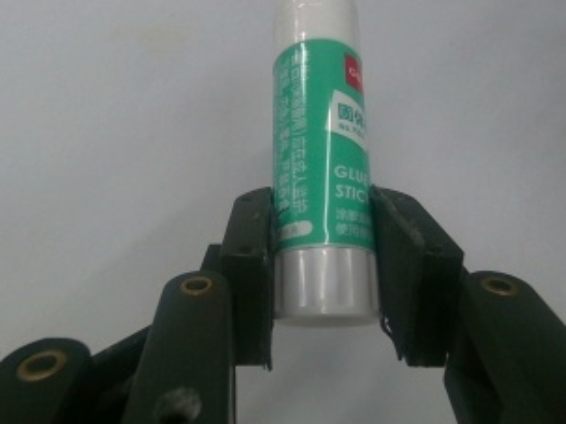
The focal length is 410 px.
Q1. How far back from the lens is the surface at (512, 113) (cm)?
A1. 18.7 centimetres

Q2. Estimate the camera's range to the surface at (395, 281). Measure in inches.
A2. 3.1 inches

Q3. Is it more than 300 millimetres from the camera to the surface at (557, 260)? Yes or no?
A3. no

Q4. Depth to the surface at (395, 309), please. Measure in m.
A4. 0.079 metres

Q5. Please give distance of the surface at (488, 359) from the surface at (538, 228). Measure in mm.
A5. 123 millimetres

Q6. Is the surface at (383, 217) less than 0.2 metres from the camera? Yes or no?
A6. yes

